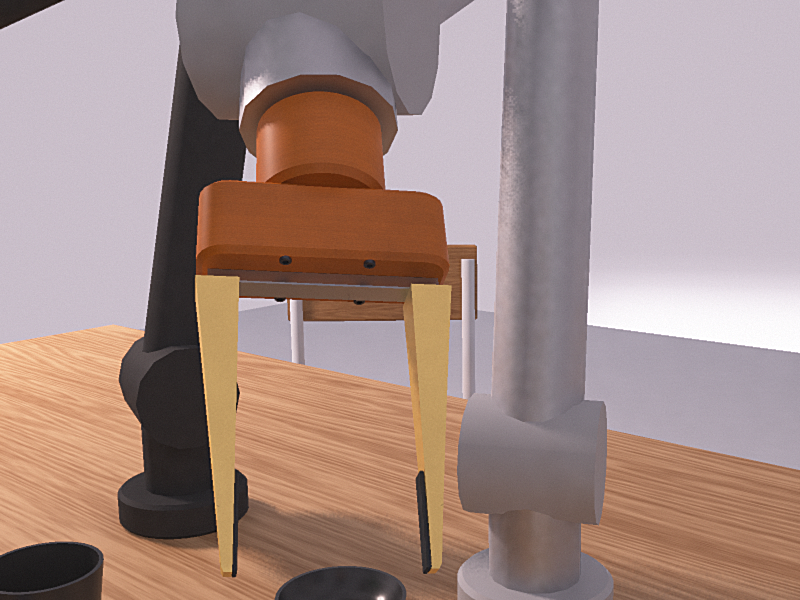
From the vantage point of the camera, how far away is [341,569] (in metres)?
0.80

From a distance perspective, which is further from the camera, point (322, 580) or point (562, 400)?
point (322, 580)

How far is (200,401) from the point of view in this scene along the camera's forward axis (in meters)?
0.92

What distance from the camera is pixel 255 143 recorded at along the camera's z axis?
442 millimetres

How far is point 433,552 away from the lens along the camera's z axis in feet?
1.11

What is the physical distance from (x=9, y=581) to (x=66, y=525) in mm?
306

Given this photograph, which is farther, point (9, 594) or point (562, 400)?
point (562, 400)

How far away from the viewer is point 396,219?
15.50 inches

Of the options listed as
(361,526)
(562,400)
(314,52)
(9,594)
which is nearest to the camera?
(314,52)

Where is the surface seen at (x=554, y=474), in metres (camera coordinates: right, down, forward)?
(0.113, 0.128, 0.694)

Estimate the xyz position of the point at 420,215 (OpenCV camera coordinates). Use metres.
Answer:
(0.009, -0.035, 0.397)

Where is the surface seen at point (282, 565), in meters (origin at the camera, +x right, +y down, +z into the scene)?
(-0.107, 0.241, 0.863)

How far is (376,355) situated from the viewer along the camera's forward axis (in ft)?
15.86

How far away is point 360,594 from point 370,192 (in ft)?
1.59

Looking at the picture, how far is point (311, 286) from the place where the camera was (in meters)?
0.39

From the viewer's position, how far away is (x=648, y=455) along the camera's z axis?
3.739ft

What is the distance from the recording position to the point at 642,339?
5086mm

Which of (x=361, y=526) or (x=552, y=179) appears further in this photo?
(x=361, y=526)

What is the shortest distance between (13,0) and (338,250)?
1.998ft

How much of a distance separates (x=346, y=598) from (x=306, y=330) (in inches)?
187.04

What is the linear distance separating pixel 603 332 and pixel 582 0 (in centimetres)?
468.8

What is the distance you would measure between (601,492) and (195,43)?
0.47m

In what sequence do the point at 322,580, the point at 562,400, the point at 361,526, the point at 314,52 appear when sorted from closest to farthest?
the point at 314,52 → the point at 562,400 → the point at 322,580 → the point at 361,526
